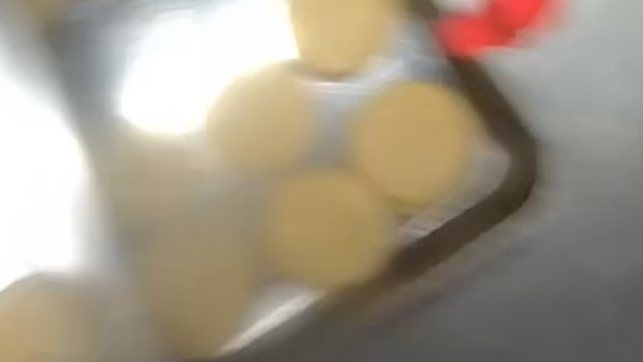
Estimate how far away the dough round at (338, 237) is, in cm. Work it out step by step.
Opposite edges: (262, 229), (397, 229)
Physical span ≈ 7.1 cm
Span in pixels = 397 − 262 = 135 px
Focal length ≈ 810 px
Depth = focal length × physical span / span in pixels = 810 × 7.1 / 135 = 42.6 cm
